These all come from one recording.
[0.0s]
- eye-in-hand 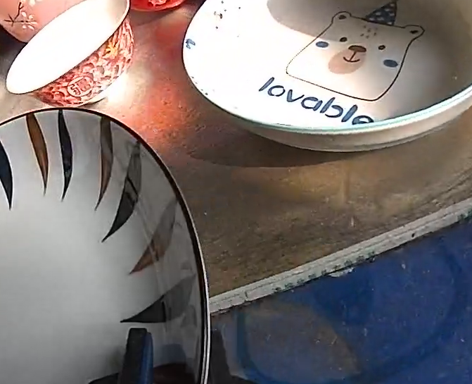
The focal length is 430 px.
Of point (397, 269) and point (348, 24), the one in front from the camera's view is point (397, 269).
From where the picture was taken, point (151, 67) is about 32.3 cm away.
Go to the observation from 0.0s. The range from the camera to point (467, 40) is 20.3 cm.
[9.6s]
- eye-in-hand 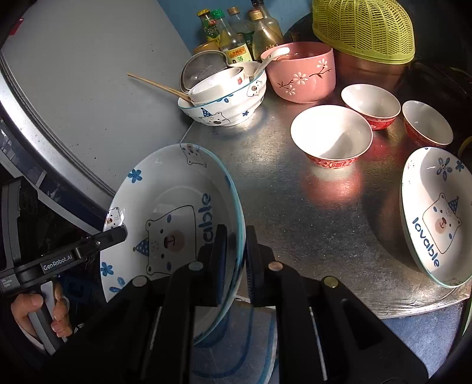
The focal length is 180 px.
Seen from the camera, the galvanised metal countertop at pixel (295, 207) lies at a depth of 22.4 cm.
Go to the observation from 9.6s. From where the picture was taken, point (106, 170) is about 31.3 cm away.
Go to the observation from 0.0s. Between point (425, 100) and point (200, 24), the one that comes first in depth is point (425, 100).
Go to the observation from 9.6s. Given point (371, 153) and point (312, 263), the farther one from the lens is point (371, 153).
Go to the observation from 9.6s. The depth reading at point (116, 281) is 15.3 cm.
